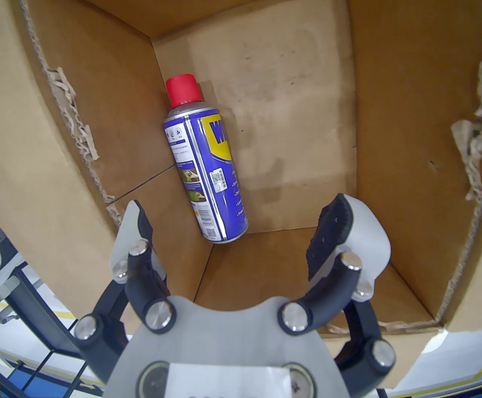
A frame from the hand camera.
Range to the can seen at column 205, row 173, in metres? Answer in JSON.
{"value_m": 0.194}
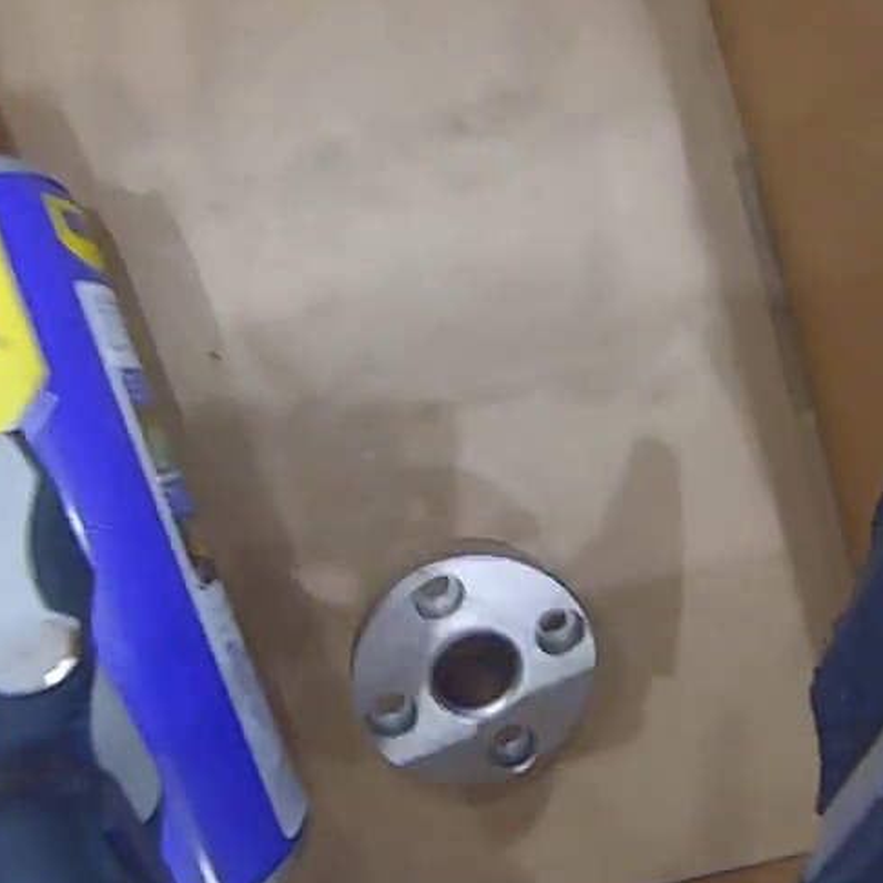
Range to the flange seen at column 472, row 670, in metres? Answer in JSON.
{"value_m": 0.213}
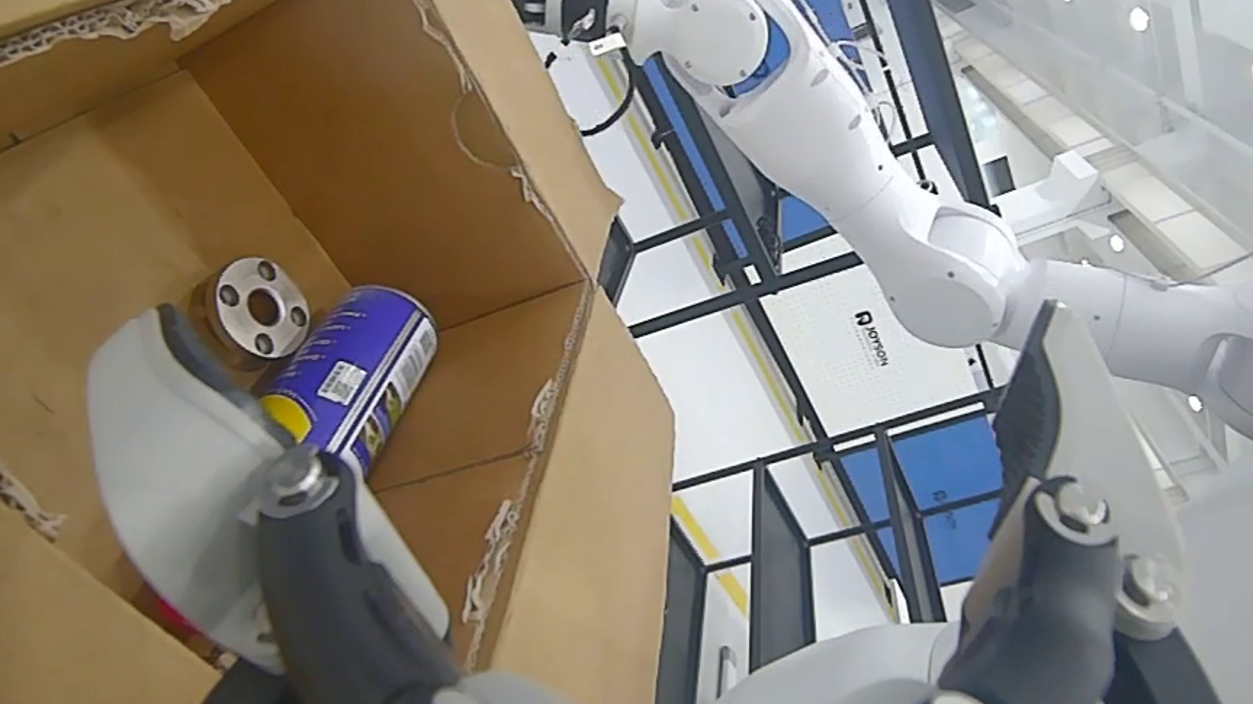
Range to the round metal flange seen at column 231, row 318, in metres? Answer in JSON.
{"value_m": 0.333}
